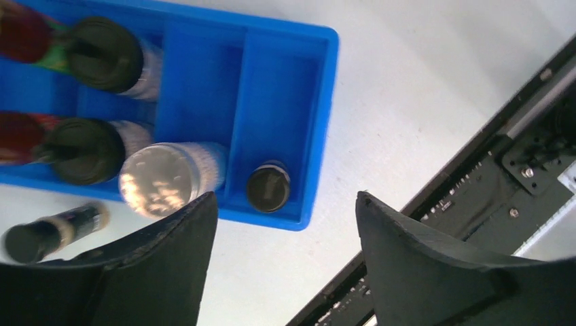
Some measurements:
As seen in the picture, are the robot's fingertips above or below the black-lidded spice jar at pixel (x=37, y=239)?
Above.

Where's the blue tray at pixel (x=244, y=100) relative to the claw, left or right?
Left.

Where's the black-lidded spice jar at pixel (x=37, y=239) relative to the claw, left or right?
Left.

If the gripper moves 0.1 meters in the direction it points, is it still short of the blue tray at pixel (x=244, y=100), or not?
Yes.

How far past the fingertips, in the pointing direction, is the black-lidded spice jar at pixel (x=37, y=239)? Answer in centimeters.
3.9 centimeters.

